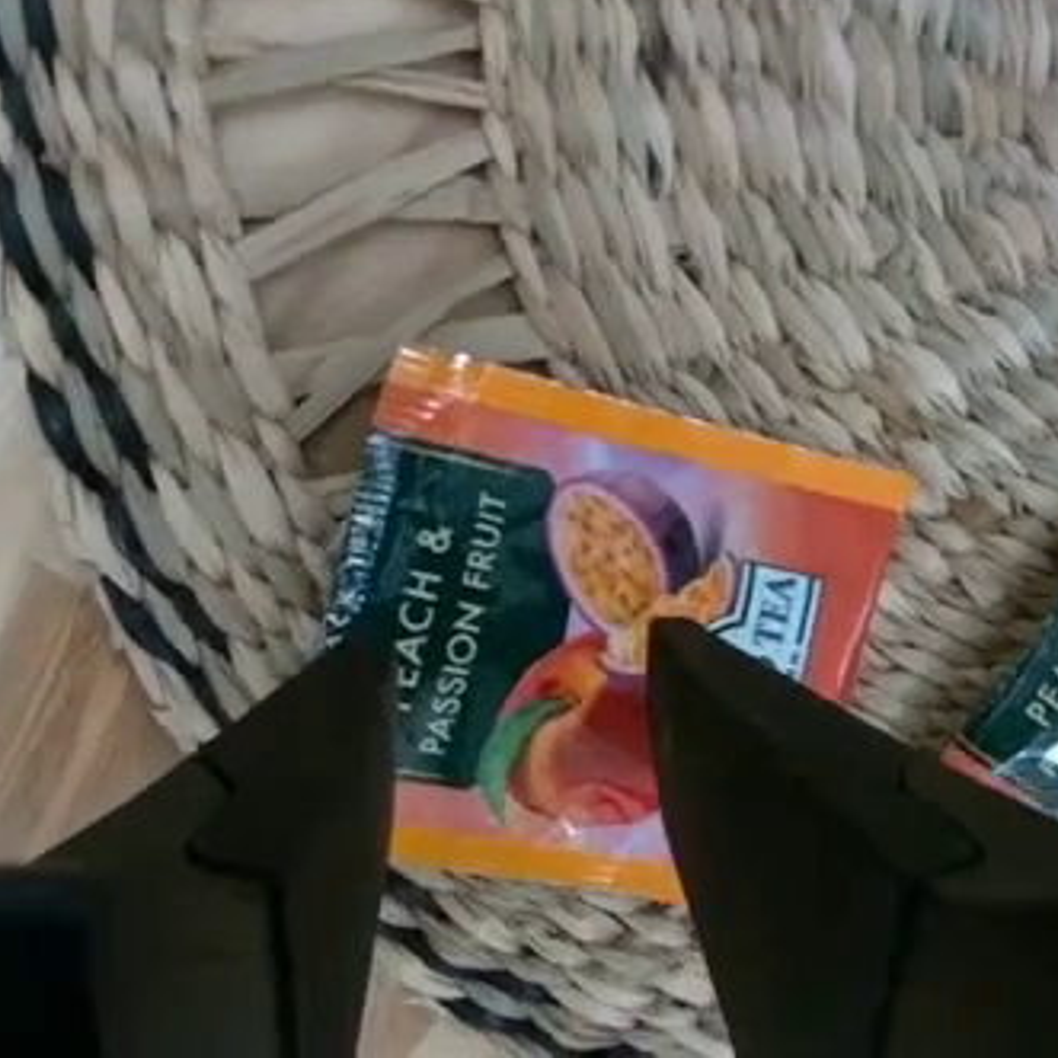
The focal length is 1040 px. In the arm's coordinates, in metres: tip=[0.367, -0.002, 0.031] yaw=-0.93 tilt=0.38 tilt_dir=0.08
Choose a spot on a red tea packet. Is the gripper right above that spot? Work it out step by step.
Red tea packet: at (605, 660)
Spot straight below the gripper: (480, 639)
Gap right in the picture: about 0.016 m
Gap up in the picture: about -0.003 m
Picture right, in the arm's axes = (cos(yaw), sin(yaw)) = (cos(-0.93), sin(-0.93)) = (0.598, -0.802)
Picture up, in the arm's axes = (-sin(yaw), cos(yaw)) = (0.802, 0.598)
Move = gap right * picture right + gap up * picture up = 0.016 * (0.598, -0.802) + (-0.003) * (0.802, 0.598) = (0.007, -0.015) m
Target = tip + move = (0.367, -0.002) + (0.007, -0.015) = (0.374, -0.017) m
Length of the move = sqrt(0.007^2 + (-0.015)^2) = 0.017 m
Lined up (within 0.02 m)? 0.017 < 0.02, so yes
